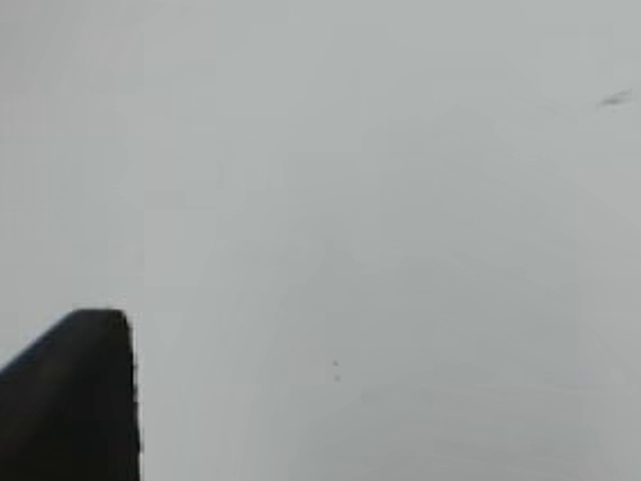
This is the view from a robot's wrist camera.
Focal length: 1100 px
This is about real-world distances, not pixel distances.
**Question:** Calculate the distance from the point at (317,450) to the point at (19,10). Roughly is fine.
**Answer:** 188 mm

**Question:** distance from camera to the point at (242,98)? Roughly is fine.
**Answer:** 374 mm

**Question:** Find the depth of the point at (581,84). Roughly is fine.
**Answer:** 372 mm

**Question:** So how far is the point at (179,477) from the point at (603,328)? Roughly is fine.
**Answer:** 130 mm

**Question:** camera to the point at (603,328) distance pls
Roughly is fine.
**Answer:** 332 mm

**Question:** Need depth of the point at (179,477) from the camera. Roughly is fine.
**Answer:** 317 mm

